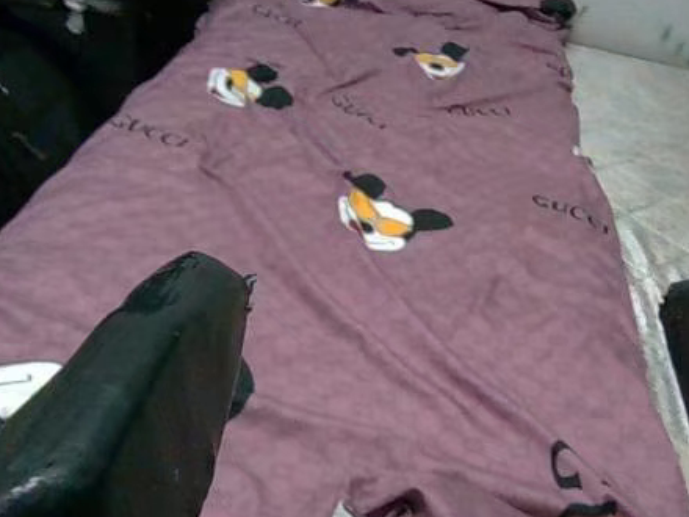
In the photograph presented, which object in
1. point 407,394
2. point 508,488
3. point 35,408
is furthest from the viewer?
point 407,394

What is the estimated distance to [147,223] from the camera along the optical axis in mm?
664

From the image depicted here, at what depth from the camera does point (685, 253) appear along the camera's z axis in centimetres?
76.1

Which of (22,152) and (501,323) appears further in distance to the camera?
(22,152)

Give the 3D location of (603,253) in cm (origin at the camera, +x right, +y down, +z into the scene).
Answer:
(29.4, -0.6, 70.7)

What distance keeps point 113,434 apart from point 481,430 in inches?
18.34

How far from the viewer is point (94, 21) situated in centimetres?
115.8

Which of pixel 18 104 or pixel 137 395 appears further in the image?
pixel 18 104

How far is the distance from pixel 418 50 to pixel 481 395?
2.383ft

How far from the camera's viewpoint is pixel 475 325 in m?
0.590

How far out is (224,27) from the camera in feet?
3.481

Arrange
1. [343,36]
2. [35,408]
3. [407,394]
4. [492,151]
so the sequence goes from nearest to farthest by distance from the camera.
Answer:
[35,408]
[407,394]
[492,151]
[343,36]

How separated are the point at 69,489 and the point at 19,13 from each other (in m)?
1.299

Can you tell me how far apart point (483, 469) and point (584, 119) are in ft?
2.455

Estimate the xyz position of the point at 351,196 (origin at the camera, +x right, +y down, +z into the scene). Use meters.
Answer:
(0.009, -0.070, 0.735)

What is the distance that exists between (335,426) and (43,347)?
0.241 meters

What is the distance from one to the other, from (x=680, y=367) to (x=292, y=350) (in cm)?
46.6

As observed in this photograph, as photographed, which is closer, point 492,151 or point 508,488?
point 508,488

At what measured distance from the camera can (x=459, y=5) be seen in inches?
47.80

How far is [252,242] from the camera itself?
654mm

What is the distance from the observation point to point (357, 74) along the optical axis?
0.981 metres

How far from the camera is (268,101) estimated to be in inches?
35.53

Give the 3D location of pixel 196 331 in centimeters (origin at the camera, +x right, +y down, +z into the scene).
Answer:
(-1.7, 0.9, 7.8)
